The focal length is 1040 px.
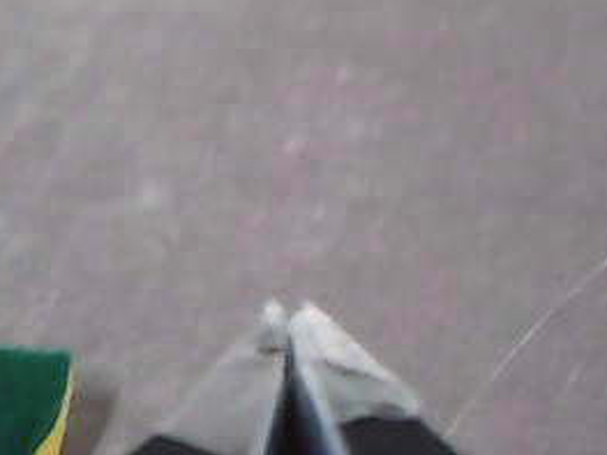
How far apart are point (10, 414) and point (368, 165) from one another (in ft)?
0.783

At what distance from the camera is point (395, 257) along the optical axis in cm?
47.3

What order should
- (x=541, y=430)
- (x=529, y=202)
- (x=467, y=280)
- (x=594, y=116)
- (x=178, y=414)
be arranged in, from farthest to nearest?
(x=594, y=116), (x=529, y=202), (x=467, y=280), (x=541, y=430), (x=178, y=414)

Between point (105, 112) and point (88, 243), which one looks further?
point (105, 112)

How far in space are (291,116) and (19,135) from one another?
14.8 centimetres

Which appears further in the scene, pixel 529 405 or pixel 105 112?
pixel 105 112

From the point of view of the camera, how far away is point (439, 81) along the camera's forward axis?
1.976 feet

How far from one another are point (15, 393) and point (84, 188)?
173mm

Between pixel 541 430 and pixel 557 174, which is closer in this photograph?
pixel 541 430

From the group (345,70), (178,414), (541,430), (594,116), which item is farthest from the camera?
(345,70)

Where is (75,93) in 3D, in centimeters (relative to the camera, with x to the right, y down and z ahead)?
(-13.2, -7.7, 59.3)

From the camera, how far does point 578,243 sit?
0.479 m

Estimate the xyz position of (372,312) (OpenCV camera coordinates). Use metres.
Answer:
(0.029, 0.036, 0.443)

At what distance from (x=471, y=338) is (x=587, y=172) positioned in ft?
0.468

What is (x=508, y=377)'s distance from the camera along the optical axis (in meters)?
0.413

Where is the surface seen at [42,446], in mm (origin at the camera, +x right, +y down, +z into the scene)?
(-88, 73, 357)

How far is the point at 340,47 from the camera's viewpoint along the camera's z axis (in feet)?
2.096

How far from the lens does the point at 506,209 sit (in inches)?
19.75

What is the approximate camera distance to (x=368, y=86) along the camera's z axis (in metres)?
0.600

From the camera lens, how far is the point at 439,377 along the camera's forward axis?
0.412 m

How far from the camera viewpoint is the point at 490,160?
1.757 ft

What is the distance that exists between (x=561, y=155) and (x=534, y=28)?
0.496ft

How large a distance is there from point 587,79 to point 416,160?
137 mm
